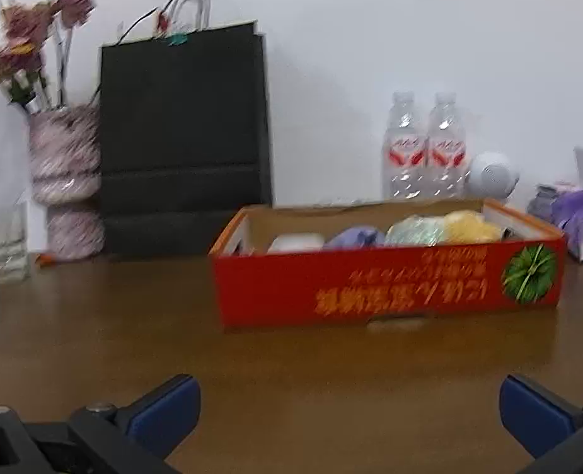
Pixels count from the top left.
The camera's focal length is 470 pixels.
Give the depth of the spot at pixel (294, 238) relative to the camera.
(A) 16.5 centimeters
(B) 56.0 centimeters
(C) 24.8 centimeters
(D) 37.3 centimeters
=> B
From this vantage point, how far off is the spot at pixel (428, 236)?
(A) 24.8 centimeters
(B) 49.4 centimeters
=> B
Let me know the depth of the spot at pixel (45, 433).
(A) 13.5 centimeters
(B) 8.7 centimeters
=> B
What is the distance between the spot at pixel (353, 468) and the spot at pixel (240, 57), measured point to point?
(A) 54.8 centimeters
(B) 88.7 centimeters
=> A
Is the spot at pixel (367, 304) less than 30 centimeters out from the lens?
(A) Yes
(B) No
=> B
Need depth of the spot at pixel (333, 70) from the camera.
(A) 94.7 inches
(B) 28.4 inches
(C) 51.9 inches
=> B
